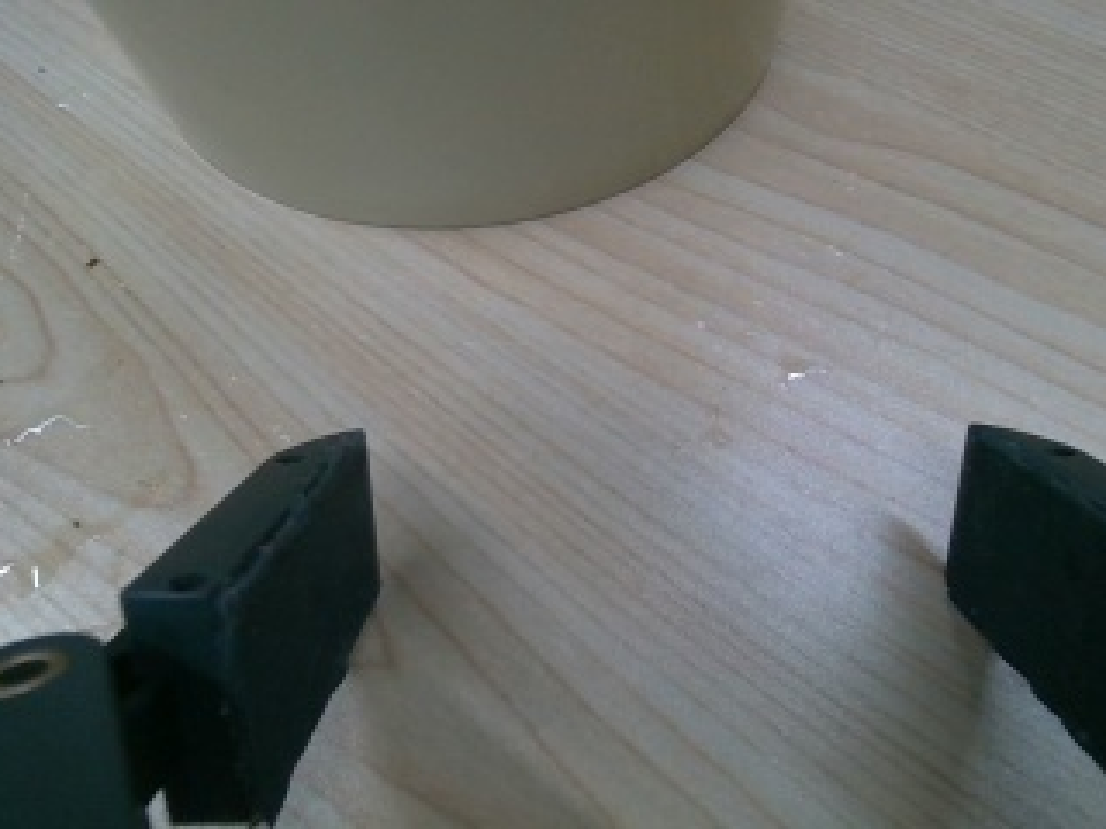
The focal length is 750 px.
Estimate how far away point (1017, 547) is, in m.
0.077
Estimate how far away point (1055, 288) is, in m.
0.125
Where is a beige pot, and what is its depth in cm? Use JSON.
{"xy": [392, 112], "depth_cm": 11.1}
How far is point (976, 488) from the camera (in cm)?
8.3
